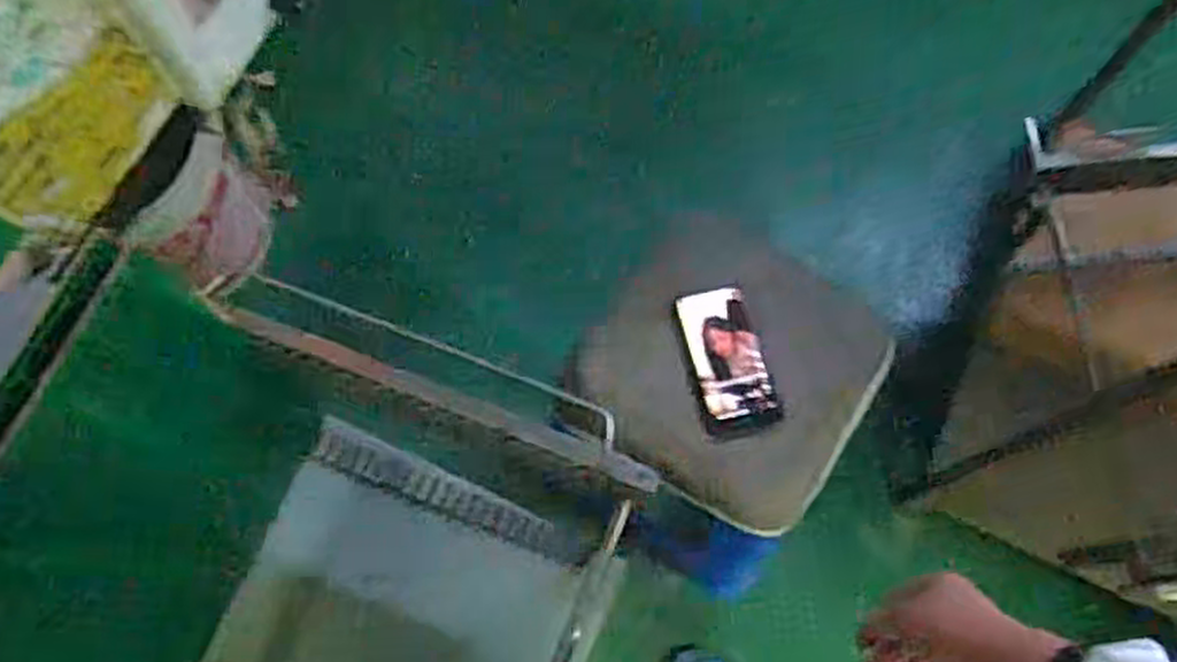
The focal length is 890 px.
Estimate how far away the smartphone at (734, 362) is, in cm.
94.1
